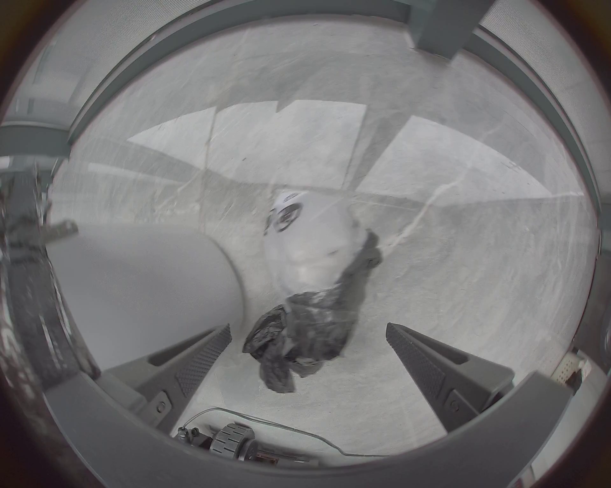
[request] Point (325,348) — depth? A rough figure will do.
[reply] It's about 0.09 metres away.
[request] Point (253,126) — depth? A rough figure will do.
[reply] It's about 0.16 metres away.
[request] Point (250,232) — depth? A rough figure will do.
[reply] It's about 0.18 metres away.
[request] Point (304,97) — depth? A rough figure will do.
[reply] It's about 0.15 metres away.
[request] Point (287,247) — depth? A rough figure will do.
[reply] It's about 0.11 metres away.
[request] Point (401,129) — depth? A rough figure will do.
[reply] It's about 0.15 metres away.
